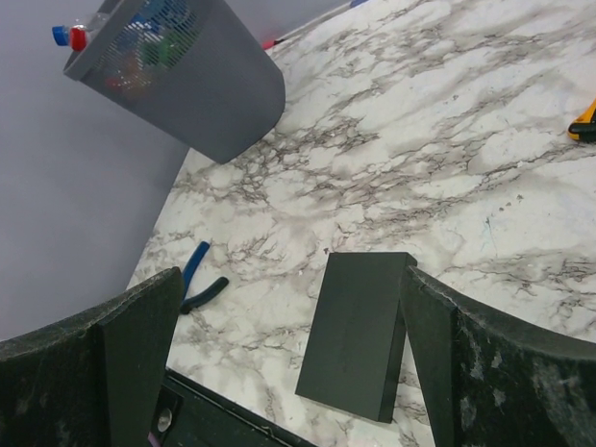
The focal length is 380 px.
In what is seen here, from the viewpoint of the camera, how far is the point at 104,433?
3.65 inches

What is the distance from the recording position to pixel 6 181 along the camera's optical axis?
699 millimetres

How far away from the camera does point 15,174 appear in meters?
0.71

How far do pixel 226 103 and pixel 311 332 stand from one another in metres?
0.42

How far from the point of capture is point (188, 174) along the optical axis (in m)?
0.85

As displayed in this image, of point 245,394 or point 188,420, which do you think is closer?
point 245,394

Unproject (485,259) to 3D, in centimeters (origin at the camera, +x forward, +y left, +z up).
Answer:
(34.5, -17.5, -3.3)

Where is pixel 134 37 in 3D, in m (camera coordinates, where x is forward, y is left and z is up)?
(0.534, 0.232, 0.262)

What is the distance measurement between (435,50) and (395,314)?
0.37 meters

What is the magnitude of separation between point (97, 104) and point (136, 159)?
13.7 centimetres

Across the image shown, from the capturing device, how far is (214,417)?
1.561ft

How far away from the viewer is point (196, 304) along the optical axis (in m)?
0.60

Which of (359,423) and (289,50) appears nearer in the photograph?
(359,423)

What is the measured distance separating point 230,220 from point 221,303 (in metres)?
0.15

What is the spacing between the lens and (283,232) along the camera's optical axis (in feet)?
1.81

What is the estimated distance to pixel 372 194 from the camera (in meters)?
0.47

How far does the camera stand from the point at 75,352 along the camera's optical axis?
8.2 cm

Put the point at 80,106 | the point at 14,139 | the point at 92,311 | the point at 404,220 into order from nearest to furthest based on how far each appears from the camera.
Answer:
the point at 92,311 → the point at 404,220 → the point at 14,139 → the point at 80,106

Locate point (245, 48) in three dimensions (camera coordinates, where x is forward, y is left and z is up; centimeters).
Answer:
(64.0, 8.9, 29.7)

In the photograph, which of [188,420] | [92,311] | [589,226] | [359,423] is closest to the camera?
[92,311]

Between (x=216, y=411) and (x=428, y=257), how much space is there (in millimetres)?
330

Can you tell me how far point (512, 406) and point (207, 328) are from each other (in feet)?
1.79

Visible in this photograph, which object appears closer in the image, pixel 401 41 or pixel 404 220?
pixel 404 220
